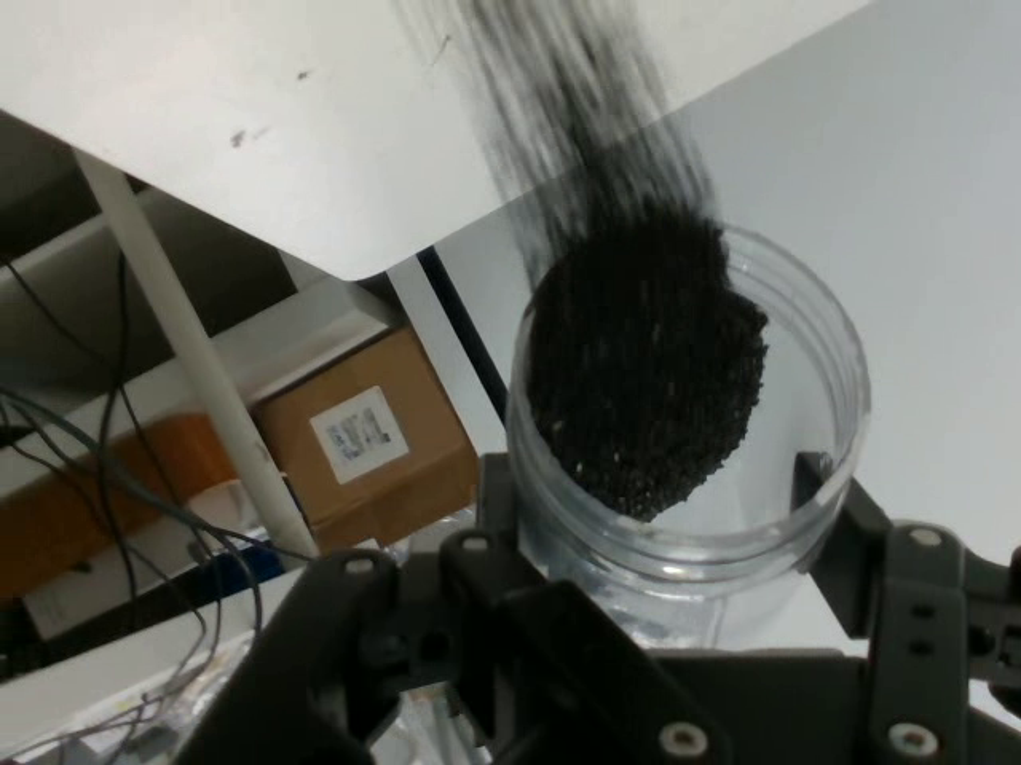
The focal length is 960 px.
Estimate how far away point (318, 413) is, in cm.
124.3
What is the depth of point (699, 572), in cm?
15.8
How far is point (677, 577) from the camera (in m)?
0.159
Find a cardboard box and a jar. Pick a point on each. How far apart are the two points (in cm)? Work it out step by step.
Cardboard box: at (370, 445), depth ≈ 121.8 cm
Jar: at (689, 577), depth ≈ 15.9 cm
Difference in the image plane ≈ 21.3 cm
Depth difference = 121.8 - 15.9 = 105.9 cm
Distance = √(difference in the image plane² + depth difference²) = √(21.3² + 105.9²) = 108.0 cm
